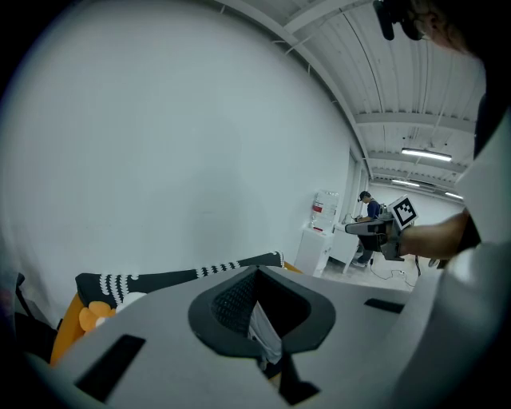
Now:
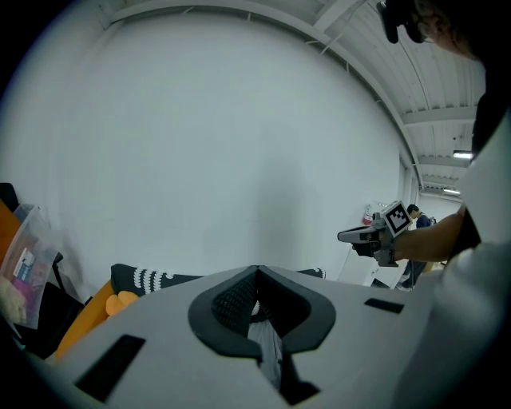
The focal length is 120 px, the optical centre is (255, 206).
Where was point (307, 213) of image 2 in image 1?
[260, 203]
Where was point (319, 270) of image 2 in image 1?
[277, 253]
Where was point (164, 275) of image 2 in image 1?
[129, 277]
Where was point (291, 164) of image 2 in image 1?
[243, 159]
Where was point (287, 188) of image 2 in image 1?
[240, 181]
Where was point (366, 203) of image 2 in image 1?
[314, 191]
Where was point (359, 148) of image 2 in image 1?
[309, 144]
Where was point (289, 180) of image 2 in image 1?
[241, 174]
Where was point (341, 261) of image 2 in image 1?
[295, 244]
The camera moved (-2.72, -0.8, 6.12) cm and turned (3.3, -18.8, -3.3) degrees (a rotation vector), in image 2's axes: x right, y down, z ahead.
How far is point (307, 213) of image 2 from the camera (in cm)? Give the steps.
Match in image 1: (260, 203)
Lens distortion: small
Without the rotation = (260, 203) rotated by (-3.3, 18.8, 3.3) degrees = (301, 212)
Disparity in x = 301 - 307 = -6 px, too small to triangulate
Depth by eye ≈ 75.7 cm
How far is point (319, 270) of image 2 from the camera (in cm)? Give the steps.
Match in image 1: (277, 253)
Lens distortion: too large to triangulate
Depth by eye ≈ 86.1 cm
